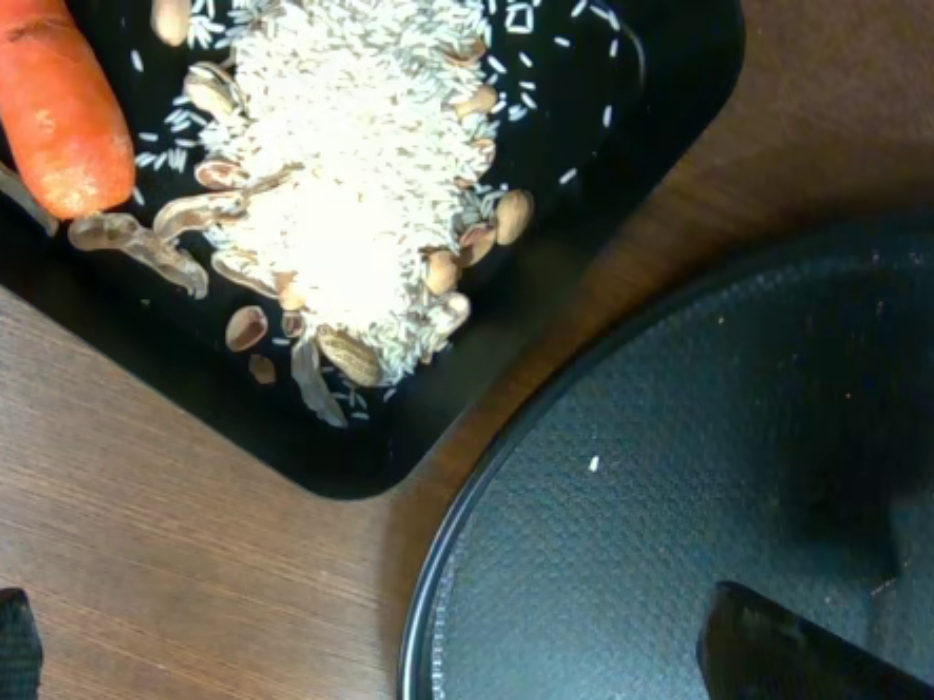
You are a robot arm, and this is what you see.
**Question:** Along the gripper's forward direction, how far do the fingertips have left to the orange carrot at pixel (45, 95), in centimetres? A rough figure will do. Number only.
**Answer:** 13

**Question:** find the forward offset of the shallow black tray at pixel (585, 251) from the fingertips along the gripper's axis
Report lengths in centimetres. A rough figure will do. Number only.
**Answer:** 14

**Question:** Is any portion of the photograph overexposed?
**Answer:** Yes, the centre of the pile of white grains is overexposed.

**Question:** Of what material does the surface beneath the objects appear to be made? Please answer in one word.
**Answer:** Wood

**Question:** Give me the side offset to the shallow black tray at pixel (585, 251), measured from the fingertips. Report lengths in centimetres. A rough figure will do. Number only. Use signs: + is right.
**Answer:** 7

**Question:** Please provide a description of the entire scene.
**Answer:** A black tray containing a pile of white grains resembling rice, scattered peanuts and peanut shells, and part of an orange carrot rests on a brown surface. Beside it is a large, round, black object with a textured face and a raised rim. Dark parts that appear to belong to the gripper are visible along the lower edge of the photograph.

